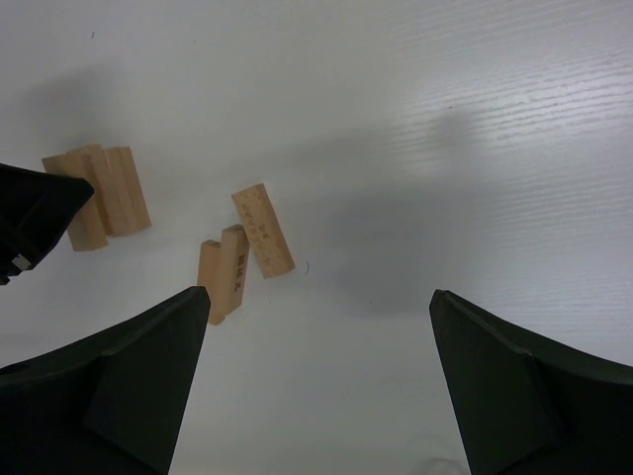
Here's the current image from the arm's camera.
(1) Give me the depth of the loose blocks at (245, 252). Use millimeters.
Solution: 331 mm.
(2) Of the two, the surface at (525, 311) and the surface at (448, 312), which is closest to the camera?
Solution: The surface at (448, 312).
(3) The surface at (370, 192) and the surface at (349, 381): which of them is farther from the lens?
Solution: The surface at (349, 381).
